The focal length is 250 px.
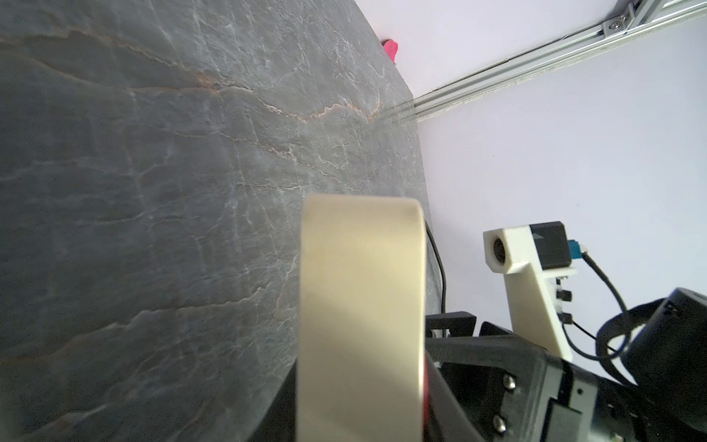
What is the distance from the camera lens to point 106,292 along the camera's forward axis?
7.9 cm

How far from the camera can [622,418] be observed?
0.128m

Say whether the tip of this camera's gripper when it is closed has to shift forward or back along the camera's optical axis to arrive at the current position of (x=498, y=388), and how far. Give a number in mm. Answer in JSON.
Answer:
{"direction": "forward", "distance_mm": 28}

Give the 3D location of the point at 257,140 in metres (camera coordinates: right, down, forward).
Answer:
(-0.057, -0.042, 0.143)

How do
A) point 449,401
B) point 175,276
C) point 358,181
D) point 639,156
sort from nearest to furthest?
point 449,401
point 175,276
point 358,181
point 639,156

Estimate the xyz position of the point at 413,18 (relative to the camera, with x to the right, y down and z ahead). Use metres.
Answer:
(0.090, -0.294, 0.392)

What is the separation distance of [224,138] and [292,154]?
4.9 centimetres

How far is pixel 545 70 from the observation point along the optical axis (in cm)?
50.9

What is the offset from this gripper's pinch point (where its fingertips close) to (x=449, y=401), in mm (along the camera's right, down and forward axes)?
(26, -2, -25)

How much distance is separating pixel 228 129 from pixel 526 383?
7.32 inches

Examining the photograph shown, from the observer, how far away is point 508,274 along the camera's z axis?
16.6 centimetres

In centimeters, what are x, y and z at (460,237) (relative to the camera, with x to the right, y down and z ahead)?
(23.3, 4.1, 55.9)

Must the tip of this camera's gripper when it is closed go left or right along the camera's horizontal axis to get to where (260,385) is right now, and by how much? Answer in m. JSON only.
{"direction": "left", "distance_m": 0.047}

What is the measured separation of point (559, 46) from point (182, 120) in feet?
2.137

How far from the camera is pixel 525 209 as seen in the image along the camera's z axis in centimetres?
51.2

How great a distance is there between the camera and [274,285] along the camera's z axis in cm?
13.8

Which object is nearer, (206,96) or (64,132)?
(64,132)

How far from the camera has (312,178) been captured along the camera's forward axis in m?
0.183

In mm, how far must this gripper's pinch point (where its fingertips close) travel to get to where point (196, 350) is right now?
64

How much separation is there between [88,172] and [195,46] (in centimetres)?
7.4

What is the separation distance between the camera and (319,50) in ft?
0.724

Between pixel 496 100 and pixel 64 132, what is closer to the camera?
pixel 64 132

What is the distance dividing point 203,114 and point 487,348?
0.596 feet

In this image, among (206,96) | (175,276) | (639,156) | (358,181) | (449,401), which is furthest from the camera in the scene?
(639,156)

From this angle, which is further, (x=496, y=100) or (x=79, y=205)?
(x=496, y=100)

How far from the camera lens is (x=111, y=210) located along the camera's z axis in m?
0.084

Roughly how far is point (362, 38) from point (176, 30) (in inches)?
10.42
